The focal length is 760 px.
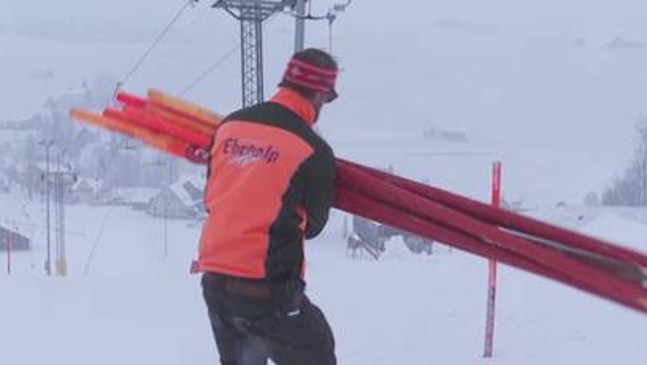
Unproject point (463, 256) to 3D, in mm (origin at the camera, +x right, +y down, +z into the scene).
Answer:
(2258, 1186, 12080)

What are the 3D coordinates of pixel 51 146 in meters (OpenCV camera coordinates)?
(-11.26, -1.46, 31.96)

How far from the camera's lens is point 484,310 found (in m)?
6.79

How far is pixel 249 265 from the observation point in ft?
8.72

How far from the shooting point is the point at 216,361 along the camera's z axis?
5.65m

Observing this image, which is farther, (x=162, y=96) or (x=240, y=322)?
(x=162, y=96)

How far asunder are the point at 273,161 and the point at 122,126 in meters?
1.01

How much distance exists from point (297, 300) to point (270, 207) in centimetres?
39

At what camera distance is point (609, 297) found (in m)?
2.42

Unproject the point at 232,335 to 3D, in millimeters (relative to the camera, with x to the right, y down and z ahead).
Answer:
(-352, 592, 2923)

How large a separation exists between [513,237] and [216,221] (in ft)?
3.45

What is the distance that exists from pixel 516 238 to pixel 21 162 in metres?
80.2

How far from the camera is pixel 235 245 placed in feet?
8.77

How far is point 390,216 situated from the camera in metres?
2.77

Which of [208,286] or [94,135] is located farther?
[94,135]

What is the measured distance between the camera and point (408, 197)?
8.93 feet

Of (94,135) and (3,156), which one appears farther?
(3,156)

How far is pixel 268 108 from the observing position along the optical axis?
2.76m

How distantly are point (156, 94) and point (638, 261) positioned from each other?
2074 millimetres

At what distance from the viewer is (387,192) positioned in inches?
108

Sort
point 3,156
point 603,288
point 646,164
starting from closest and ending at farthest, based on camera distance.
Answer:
point 603,288 → point 646,164 → point 3,156

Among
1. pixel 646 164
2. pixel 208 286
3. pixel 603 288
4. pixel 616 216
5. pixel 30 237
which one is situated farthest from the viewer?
pixel 30 237

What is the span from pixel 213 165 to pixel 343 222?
1529 inches
